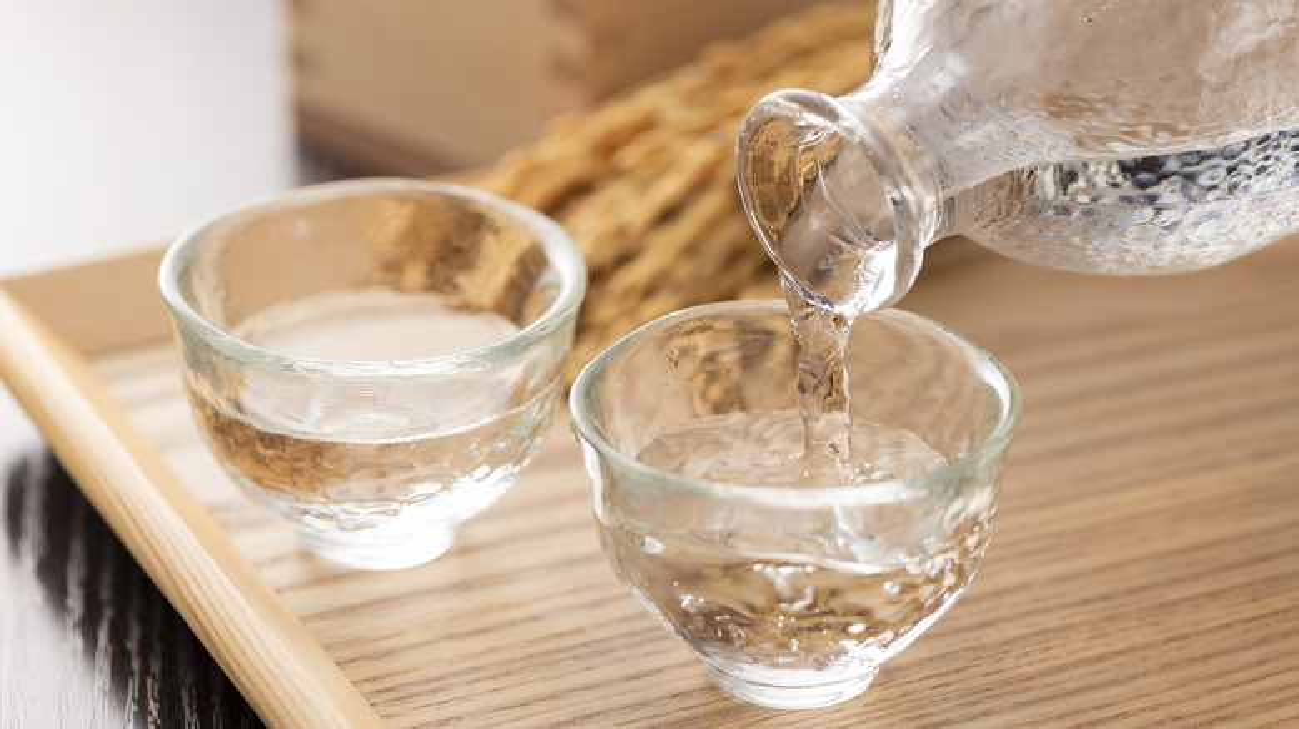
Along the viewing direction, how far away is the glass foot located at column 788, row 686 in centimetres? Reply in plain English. I'd say 37.1 cm.
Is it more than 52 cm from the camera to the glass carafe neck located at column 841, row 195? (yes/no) no
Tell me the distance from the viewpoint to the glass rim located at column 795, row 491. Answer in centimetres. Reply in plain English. The glass rim located at column 795, row 491 sits about 33.7 cm away.
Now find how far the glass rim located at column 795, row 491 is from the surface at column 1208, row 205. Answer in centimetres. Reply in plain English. About 8.4 cm.
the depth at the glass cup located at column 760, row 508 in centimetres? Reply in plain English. Somewhere near 33.9 cm.
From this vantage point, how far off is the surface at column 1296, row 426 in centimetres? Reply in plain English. About 45.6 cm.
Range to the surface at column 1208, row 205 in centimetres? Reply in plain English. 37.4 cm or so.
